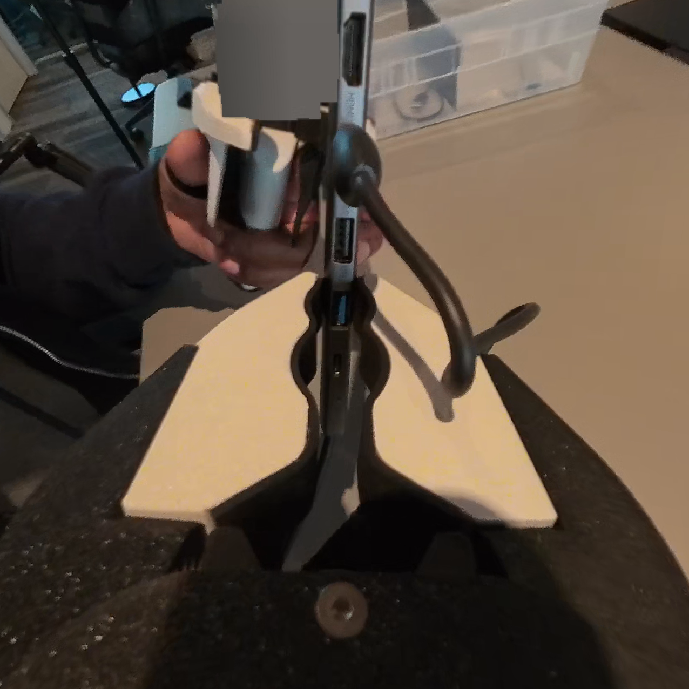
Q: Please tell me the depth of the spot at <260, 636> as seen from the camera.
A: Roughly 0.051 meters.
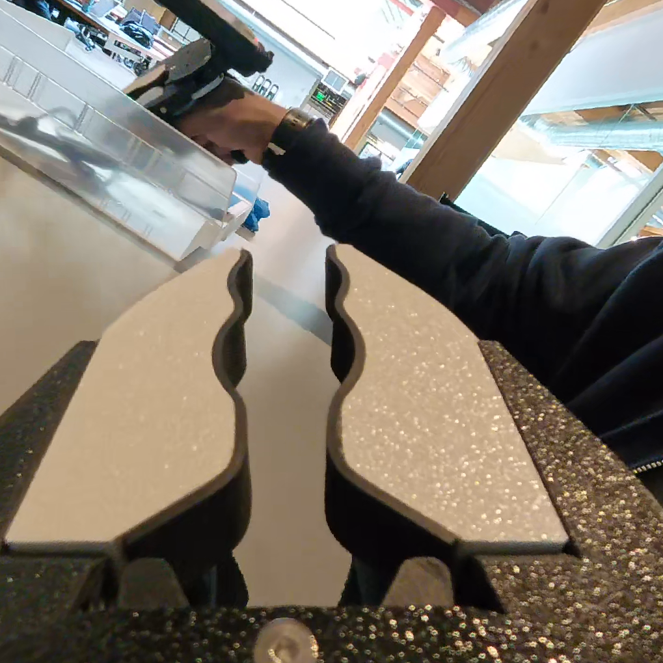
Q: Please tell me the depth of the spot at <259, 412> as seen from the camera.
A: Roughly 0.345 meters.
